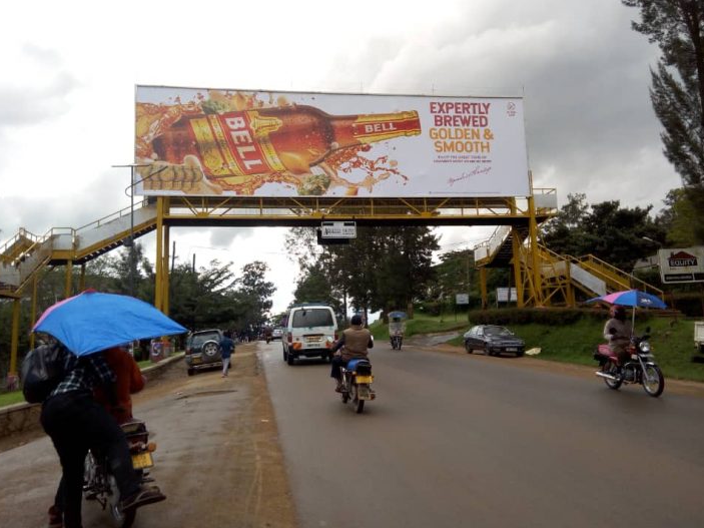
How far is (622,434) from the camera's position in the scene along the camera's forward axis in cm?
785

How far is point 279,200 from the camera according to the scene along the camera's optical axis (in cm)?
2988

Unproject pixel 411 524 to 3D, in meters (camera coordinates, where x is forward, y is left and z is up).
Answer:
(4.79, -0.47, -2.07)

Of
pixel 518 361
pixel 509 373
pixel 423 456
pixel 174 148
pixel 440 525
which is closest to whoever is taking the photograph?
pixel 440 525

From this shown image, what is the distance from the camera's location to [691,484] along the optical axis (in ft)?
18.4

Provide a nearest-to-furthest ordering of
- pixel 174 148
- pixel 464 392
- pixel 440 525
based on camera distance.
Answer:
pixel 440 525 < pixel 464 392 < pixel 174 148

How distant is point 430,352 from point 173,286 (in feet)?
63.4

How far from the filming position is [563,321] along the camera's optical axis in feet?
82.6

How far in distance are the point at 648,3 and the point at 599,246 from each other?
27.6 m

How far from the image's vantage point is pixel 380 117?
99.8ft

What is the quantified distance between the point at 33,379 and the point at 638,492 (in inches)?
204

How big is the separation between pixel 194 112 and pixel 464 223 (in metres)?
14.9

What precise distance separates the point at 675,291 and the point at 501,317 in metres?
10.6

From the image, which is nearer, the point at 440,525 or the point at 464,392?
the point at 440,525

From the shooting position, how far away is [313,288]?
77007 mm

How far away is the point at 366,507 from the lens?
5.25 m

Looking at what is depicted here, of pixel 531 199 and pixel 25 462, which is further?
pixel 531 199

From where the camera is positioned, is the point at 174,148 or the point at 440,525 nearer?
the point at 440,525

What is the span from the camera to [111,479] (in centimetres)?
483

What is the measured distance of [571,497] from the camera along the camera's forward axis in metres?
5.31

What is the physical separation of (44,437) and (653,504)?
11181 mm

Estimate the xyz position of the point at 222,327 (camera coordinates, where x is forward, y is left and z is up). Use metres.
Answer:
(49.51, 10.69, -5.21)

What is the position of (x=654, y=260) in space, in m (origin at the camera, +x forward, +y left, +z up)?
(37.83, -19.31, 0.20)
